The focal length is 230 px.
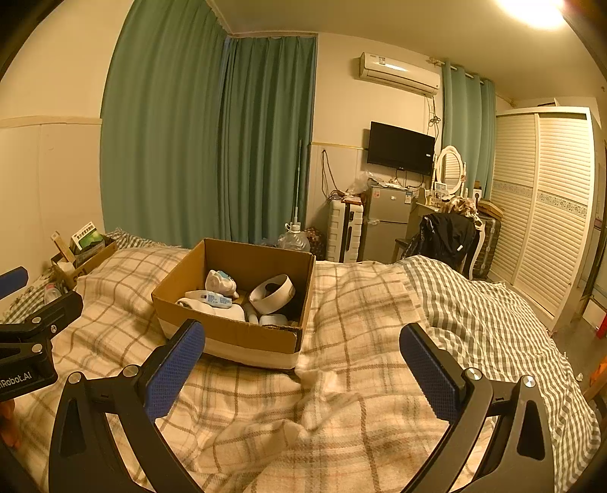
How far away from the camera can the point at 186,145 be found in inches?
55.42

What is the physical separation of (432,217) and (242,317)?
4.274 feet

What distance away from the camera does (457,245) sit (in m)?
1.161

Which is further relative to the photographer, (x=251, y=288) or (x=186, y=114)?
(x=186, y=114)

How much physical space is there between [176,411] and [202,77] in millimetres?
2078

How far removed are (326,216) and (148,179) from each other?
5.411 ft

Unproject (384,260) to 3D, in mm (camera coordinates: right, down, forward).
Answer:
(733, 51, 2022)

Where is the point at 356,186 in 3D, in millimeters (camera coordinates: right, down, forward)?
(510, -649, 2137)

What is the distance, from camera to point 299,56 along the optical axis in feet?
5.741

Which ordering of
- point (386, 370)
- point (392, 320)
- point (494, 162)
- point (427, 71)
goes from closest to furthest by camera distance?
point (386, 370) < point (392, 320) < point (427, 71) < point (494, 162)

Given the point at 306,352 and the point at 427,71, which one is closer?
the point at 306,352

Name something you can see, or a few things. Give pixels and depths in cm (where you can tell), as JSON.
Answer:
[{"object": "cream plaid blanket", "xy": [342, 410], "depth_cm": 16.5}, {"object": "grey-green checked sheet", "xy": [489, 326], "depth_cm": 32.8}, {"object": "white louvred wardrobe", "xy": [546, 212]}]

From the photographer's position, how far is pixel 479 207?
2016 mm

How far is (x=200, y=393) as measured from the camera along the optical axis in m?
0.253

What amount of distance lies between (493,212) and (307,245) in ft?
6.572

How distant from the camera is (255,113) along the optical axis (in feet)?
6.521

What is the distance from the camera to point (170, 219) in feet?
4.455

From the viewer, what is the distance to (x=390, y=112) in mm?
1909
